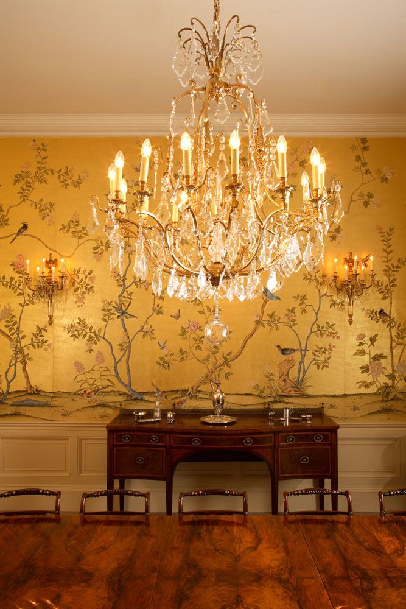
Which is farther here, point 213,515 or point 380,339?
point 380,339

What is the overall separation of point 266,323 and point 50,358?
1911 millimetres

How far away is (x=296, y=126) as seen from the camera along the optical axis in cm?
432

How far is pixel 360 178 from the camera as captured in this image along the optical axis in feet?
14.2

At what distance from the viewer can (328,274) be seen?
4.29 m

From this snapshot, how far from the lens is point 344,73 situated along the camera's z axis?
3564mm

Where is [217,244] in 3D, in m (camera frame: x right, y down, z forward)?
(0.06, -0.27, 2.17)

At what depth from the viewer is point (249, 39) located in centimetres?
306

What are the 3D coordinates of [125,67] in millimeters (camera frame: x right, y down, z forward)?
(-552, -1689, 3500)

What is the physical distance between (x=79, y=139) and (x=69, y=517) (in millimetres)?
3247

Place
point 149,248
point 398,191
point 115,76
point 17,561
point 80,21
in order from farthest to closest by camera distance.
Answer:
point 398,191 → point 115,76 → point 80,21 → point 149,248 → point 17,561

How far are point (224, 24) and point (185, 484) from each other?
3.50 metres

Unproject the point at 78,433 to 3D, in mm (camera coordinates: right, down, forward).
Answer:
(-1083, 1117, 4254)

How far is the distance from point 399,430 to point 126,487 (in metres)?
2.40

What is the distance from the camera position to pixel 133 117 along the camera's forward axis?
14.1 ft

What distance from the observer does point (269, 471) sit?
4090 mm

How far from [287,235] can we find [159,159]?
259 centimetres

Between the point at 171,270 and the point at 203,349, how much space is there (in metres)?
2.09

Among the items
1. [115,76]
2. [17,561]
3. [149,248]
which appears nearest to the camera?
[17,561]

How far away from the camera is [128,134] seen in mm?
4375

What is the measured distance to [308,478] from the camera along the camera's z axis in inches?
161

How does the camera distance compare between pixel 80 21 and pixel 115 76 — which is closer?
pixel 80 21

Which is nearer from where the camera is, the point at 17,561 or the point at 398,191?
the point at 17,561
